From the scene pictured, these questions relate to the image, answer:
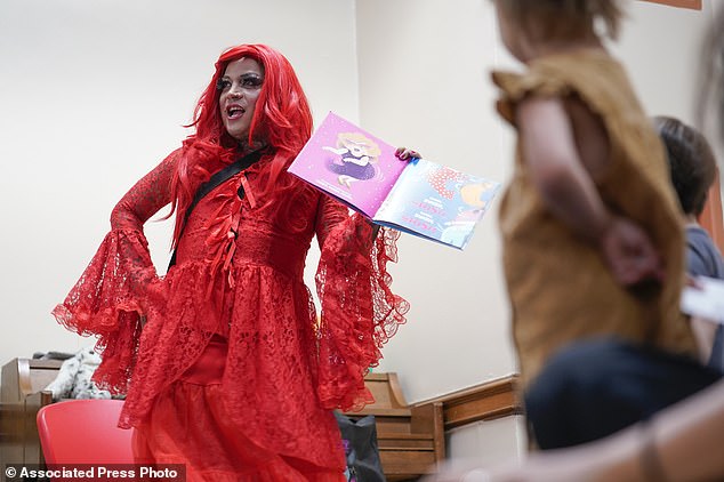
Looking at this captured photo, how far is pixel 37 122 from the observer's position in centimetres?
462

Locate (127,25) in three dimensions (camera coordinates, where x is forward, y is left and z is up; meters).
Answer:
(4.88, 1.09, 1.00)

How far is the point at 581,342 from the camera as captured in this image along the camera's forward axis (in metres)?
0.89

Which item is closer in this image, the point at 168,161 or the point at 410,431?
the point at 168,161

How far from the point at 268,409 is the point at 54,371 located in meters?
1.69

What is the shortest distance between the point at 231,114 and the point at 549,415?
1.93 metres

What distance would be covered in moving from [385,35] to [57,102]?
1.54 m

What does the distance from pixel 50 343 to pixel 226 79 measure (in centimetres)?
205

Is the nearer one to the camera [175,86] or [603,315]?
[603,315]

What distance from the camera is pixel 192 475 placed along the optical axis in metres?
2.33

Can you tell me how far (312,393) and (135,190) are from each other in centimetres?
74

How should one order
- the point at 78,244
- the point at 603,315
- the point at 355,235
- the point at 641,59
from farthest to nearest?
the point at 78,244 > the point at 641,59 > the point at 355,235 > the point at 603,315

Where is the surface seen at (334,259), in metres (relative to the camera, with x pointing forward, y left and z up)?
(2.46, 0.07, -0.04)

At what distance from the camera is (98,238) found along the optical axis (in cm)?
457

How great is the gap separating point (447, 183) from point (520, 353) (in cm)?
138

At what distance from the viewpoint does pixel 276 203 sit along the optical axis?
254 cm

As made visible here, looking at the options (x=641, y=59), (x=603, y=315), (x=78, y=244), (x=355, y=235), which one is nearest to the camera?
(x=603, y=315)

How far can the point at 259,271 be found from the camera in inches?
97.7

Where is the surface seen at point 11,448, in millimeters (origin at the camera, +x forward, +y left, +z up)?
(3678, 1229, -728)

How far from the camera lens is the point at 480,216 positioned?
7.52 ft

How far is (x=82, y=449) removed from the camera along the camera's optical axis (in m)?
2.70

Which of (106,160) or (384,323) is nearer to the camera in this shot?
(384,323)

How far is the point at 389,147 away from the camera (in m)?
2.52
